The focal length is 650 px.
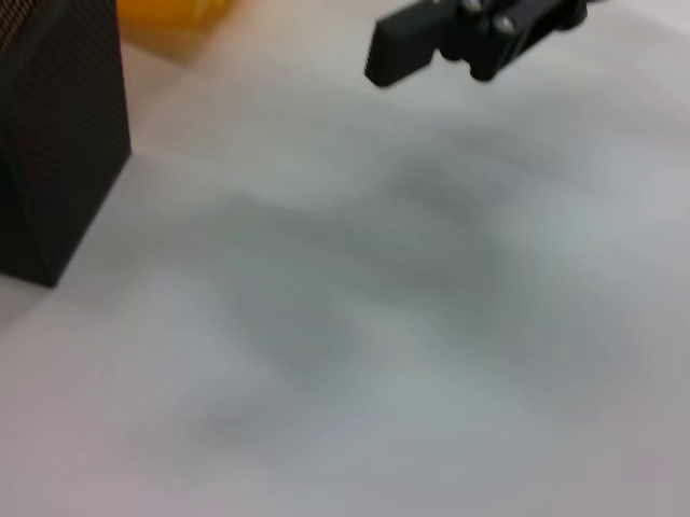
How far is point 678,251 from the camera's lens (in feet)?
1.02

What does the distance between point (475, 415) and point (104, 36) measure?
0.610ft

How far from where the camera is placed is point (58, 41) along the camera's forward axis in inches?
7.08

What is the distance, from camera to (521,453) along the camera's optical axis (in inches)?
9.77

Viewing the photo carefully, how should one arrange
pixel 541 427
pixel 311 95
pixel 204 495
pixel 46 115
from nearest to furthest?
pixel 46 115 < pixel 204 495 < pixel 541 427 < pixel 311 95

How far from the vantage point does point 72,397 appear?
0.744 feet

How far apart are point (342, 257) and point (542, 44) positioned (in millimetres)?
188

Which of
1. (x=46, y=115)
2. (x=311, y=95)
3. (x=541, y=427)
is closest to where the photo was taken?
(x=46, y=115)

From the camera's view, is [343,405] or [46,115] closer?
[46,115]

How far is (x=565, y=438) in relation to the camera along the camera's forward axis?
0.836 ft

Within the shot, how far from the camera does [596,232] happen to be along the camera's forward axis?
0.31 meters

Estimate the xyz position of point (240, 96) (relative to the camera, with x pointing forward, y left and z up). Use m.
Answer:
(0.308, 0.045, 0.077)

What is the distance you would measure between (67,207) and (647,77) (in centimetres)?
31.4

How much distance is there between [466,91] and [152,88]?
15.5 cm

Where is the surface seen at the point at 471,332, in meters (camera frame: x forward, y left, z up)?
(0.269, -0.055, -0.029)

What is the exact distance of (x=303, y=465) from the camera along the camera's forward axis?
23.1cm

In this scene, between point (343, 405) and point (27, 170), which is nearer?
point (27, 170)

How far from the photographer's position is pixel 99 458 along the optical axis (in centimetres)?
21.9

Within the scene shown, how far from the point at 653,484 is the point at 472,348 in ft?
0.28

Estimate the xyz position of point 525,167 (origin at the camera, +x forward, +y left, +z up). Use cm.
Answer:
(31.9, -9.1, 4.6)

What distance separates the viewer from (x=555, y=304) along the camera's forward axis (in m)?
0.28

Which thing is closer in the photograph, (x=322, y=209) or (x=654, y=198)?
(x=322, y=209)

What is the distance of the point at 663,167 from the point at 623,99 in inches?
1.80
